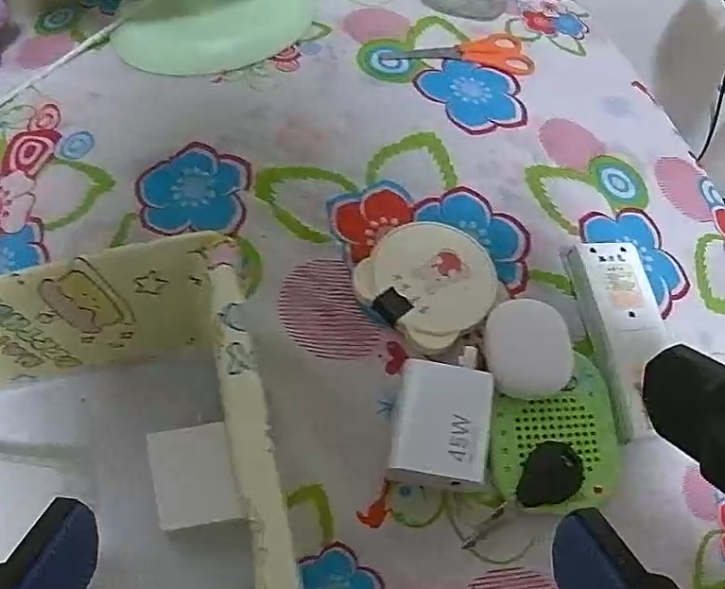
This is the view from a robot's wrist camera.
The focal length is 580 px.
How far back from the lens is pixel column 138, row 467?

26.0 cm

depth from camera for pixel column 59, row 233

33.2 cm

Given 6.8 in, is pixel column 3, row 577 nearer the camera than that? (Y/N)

Y

